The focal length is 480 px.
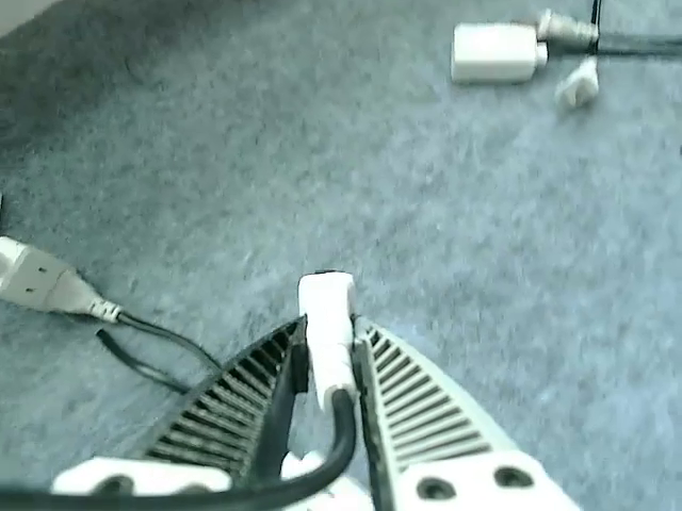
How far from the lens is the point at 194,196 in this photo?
0.982 feet

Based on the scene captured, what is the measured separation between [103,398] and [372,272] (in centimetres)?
16.4

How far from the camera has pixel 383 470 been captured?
0.272 feet

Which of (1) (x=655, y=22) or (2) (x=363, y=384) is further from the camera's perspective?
(1) (x=655, y=22)

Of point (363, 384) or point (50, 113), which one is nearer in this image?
point (363, 384)

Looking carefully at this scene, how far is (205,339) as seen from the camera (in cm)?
27.2

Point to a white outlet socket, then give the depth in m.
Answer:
(492, 51), 0.295 m

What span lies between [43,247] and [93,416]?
0.362 ft

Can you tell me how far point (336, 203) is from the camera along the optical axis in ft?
0.955

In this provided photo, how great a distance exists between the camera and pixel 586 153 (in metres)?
0.291

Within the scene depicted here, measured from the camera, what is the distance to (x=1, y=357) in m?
0.278

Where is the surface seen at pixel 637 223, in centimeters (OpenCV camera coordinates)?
(16.9, -2.0, 27.5)

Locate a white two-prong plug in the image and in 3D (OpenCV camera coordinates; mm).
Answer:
(325, 320), at (-4, 17, 129)

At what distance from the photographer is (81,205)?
0.303 metres

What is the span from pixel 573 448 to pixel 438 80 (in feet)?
0.750

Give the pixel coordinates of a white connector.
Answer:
[37, 279]

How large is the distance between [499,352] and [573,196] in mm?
104

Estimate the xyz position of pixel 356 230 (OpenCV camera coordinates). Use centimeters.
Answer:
(0.9, -1.6, 28.5)

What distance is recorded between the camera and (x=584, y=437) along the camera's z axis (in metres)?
0.239

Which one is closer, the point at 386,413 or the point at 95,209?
the point at 386,413
